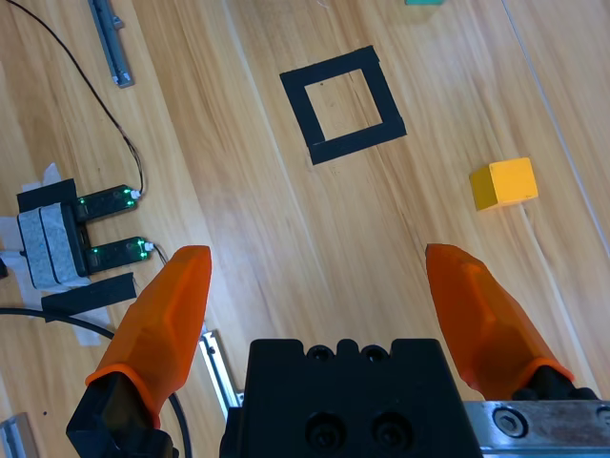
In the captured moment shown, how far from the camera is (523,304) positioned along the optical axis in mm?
372

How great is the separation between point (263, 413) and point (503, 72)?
0.44 meters

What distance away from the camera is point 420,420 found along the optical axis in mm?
67

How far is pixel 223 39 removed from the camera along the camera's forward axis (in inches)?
15.08

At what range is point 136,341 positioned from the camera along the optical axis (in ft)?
0.31

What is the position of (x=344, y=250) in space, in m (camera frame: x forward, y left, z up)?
(0.369, -0.039, -0.013)

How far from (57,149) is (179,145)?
121 millimetres

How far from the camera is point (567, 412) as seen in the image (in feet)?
0.25

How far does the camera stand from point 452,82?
1.277 feet

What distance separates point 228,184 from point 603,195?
388mm

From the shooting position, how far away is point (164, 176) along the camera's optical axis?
0.37 m

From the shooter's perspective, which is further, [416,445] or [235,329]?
[235,329]

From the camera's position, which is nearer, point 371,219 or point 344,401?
point 344,401

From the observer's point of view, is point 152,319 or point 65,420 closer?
point 152,319

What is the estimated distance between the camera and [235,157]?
14.69 inches

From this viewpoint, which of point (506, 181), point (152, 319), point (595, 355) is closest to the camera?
point (152, 319)

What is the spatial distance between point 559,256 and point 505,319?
0.34 metres

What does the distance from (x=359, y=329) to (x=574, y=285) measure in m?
0.22

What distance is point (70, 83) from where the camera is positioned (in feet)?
1.22

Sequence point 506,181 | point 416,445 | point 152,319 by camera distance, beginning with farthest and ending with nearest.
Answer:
point 506,181 > point 152,319 > point 416,445

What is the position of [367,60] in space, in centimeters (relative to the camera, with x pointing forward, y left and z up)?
(38.8, -6.5, 18.4)

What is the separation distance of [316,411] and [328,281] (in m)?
0.30

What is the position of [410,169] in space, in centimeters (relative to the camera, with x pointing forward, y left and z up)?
(37.9, -10.7, 6.9)
